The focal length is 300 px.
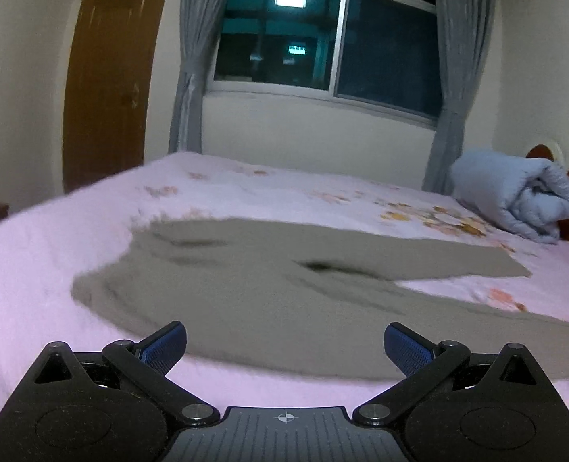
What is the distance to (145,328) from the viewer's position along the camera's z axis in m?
0.269

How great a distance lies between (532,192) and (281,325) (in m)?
1.180

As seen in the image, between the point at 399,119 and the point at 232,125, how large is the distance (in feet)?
3.548

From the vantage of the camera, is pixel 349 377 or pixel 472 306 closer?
pixel 349 377

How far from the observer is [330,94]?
1.802 m

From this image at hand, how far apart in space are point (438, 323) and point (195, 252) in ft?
1.178

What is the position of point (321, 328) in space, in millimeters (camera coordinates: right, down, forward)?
(40, 105, 314)

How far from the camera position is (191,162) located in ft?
4.155

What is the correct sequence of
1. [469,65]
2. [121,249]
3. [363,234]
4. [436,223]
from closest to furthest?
[121,249], [363,234], [436,223], [469,65]

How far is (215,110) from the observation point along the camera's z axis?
182.6 centimetres

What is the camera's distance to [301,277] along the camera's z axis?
1.339 feet

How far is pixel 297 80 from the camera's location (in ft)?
5.936

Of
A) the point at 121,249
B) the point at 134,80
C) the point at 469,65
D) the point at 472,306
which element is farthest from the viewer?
the point at 134,80

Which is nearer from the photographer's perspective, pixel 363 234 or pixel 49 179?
pixel 363 234

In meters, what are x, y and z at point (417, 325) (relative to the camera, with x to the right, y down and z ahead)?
(0.168, 0.117, 0.343)

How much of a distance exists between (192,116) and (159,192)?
1126mm

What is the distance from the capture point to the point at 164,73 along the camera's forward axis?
5.614 feet

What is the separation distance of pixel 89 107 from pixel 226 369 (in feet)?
7.663

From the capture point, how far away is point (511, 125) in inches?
59.50

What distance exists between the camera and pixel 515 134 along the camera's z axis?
1.470 meters

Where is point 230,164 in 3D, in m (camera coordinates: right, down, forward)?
(-0.248, -0.307, 1.360)

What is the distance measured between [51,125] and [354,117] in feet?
7.505

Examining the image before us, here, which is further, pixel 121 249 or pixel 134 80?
pixel 134 80
